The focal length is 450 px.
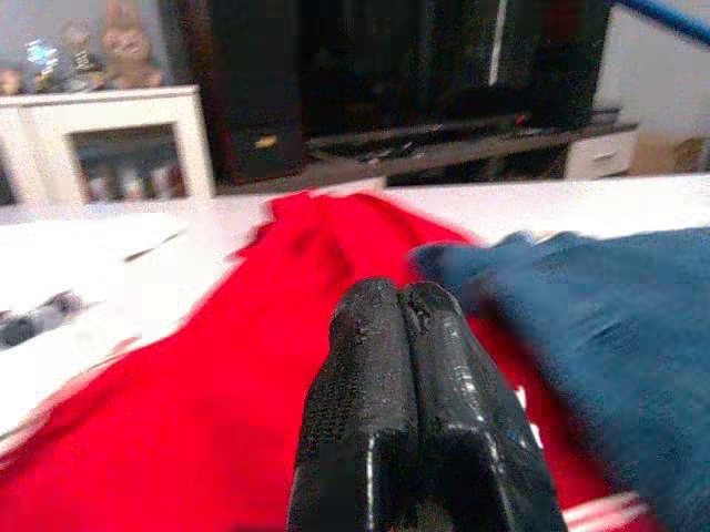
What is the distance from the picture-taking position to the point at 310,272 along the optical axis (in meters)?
0.404

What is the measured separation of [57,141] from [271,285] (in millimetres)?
894

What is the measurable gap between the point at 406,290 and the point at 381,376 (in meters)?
0.029

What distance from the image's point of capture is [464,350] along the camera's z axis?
0.068m

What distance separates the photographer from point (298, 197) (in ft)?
1.727

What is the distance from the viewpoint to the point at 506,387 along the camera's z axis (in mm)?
65

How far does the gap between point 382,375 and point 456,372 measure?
0.011m

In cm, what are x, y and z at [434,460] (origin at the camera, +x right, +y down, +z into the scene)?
(1.0, 2.5, 5.8)

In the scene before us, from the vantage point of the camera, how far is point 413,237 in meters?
0.438

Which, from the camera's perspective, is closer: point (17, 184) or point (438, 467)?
point (438, 467)

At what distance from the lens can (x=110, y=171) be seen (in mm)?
1078

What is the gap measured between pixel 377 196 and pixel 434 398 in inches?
18.94

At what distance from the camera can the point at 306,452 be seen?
5.9 centimetres

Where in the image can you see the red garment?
(277, 334)

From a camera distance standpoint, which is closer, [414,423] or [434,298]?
[414,423]

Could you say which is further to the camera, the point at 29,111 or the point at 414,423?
the point at 29,111

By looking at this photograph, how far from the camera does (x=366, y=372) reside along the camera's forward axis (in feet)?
0.207

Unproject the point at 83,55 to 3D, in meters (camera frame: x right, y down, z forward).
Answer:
(-0.727, -0.559, 1.190)
